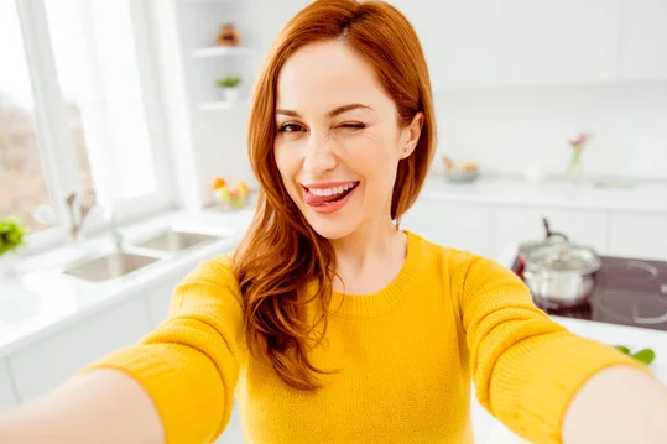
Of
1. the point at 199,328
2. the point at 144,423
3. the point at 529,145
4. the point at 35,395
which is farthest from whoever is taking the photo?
the point at 529,145

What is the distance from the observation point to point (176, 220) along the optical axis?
9.08 ft

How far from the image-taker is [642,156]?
293 cm

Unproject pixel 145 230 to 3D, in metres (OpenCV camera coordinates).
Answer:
(-0.98, 0.05, 2.62)

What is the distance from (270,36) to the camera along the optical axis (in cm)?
295

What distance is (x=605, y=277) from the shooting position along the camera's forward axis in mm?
1686

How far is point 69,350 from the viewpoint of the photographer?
165cm

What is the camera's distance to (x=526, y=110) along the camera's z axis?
3.15 meters

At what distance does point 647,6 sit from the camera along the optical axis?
8.05ft

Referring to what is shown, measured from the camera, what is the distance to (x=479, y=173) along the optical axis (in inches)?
129

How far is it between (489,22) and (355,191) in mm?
2420

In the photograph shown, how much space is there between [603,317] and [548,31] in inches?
71.5

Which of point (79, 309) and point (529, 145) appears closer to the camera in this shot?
point (79, 309)

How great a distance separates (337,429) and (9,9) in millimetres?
2386

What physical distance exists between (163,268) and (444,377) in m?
1.52

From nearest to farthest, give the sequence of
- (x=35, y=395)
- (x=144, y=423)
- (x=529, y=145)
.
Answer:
(x=144, y=423)
(x=35, y=395)
(x=529, y=145)

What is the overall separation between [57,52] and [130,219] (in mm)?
897

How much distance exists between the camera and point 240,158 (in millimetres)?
3157

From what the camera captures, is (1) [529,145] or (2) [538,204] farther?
(1) [529,145]

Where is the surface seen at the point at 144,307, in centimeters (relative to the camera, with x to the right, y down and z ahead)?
(-72, 33, 192)

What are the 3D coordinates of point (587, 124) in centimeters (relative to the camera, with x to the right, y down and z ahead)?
(152, -58, 302)

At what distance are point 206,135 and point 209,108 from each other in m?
0.19

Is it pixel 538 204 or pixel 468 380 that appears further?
pixel 538 204
